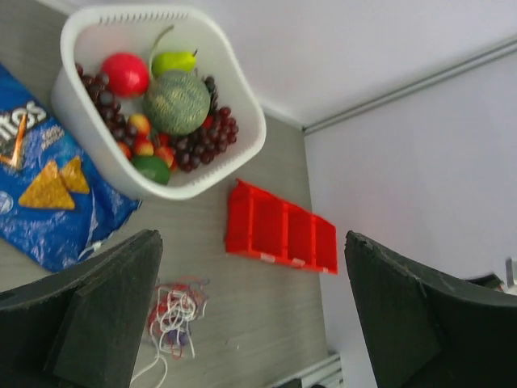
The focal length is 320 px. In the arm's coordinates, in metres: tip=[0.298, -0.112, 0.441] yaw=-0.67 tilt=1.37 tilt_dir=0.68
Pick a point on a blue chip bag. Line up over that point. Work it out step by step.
Blue chip bag: pixel (60, 209)
Spot straight below the gripper: (18, 293)
Offset right in the image ~ 0.016 m
Offset up in the image ~ 0.112 m
Image right, in the arm's axes = (cos(yaw), sin(yaw)) = (cos(-0.67), sin(-0.67)) = (0.784, -0.621)
Image up, in the arm's axes = (-sin(yaw), cos(yaw)) = (0.621, 0.784)
Move = offset right * image right + offset up * image up = 0.016 * (0.784, -0.621) + 0.112 * (0.621, 0.784) = (0.082, 0.078) m
Goal = tip + move = (0.298, -0.112) + (0.082, 0.078) = (0.380, -0.034) m
Distance to move = sqrt(0.082**2 + 0.078**2) = 0.113 m
Lined up to begin with (within 0.02 m)? 0.113 >= 0.02, so no
